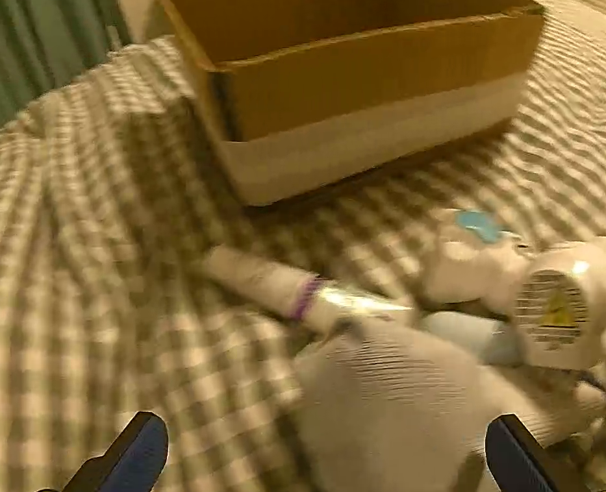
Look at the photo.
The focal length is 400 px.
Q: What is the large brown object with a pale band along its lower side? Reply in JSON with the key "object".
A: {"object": "cardboard box"}
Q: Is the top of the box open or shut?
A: The top of the box is open.
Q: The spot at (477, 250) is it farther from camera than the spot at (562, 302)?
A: Yes
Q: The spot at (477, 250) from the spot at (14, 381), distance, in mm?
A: 209 millimetres
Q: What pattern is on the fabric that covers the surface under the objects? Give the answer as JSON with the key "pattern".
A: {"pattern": "checked"}
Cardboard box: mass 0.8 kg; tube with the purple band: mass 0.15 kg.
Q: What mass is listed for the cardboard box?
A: 0.8 kg
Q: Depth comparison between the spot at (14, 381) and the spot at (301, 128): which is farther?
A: The spot at (301, 128)
